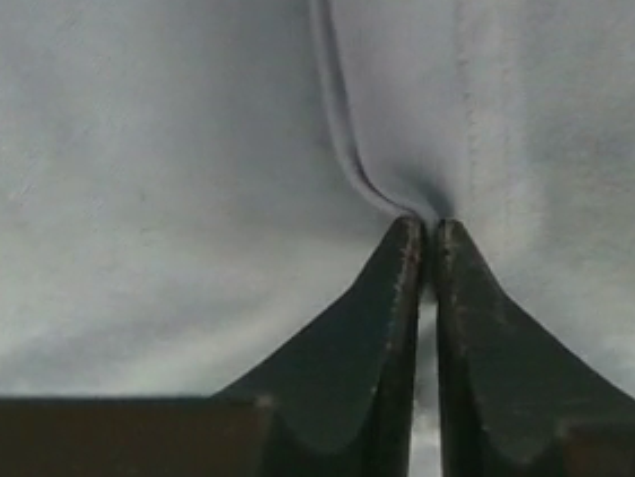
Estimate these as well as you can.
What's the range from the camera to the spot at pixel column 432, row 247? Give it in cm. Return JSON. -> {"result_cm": 13.8}
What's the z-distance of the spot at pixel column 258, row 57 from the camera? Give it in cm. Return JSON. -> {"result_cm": 12.9}
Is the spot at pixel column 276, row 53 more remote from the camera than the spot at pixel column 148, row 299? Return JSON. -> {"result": false}
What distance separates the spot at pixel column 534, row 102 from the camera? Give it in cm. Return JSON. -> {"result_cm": 13.5}
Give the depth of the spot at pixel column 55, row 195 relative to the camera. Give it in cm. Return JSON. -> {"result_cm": 14.1}
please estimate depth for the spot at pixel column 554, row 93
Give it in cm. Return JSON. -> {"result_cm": 13.3}
